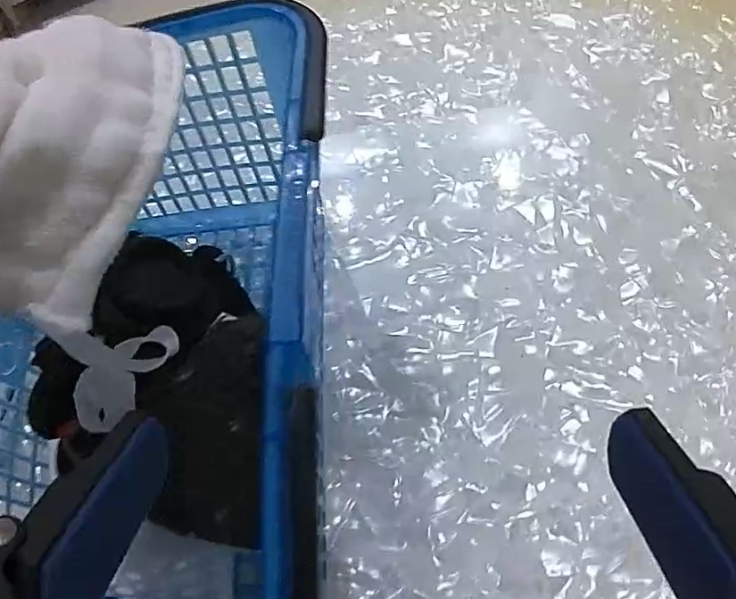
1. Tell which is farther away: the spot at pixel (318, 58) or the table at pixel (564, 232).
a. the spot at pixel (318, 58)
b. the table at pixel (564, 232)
b. the table at pixel (564, 232)
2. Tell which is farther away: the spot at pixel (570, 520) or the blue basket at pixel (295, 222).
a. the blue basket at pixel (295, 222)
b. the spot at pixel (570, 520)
b. the spot at pixel (570, 520)
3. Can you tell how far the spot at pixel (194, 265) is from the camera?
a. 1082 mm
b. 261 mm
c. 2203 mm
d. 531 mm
b. 261 mm
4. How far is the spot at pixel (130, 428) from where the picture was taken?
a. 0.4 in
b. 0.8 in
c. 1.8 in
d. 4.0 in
d. 4.0 in
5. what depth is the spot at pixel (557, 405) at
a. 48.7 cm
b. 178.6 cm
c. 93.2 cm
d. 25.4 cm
d. 25.4 cm
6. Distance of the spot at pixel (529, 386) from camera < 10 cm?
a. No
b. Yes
a. No
